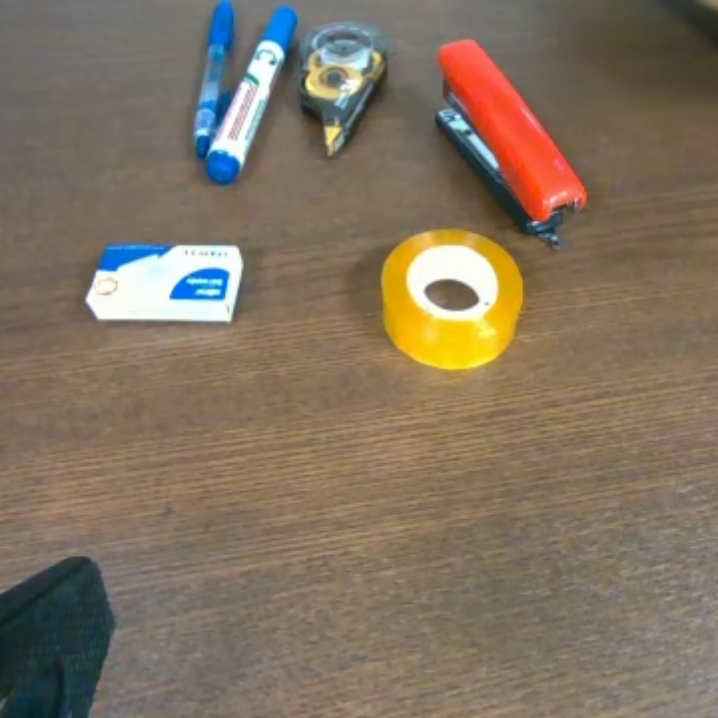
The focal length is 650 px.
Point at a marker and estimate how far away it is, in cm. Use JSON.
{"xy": [234, 140], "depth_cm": 29.3}
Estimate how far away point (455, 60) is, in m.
0.294
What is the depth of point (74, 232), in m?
0.278
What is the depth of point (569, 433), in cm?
23.1
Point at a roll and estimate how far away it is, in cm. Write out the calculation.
Position in the image: (451, 338)
Opposite edges: (383, 299), (521, 299)
Size in pixels = 521 − 383 = 138 px
True size ≈ 5.1 cm
Distance = focal length × true size ÷ size in pixels = 650 × 5.1 ÷ 138 = 24.0 cm
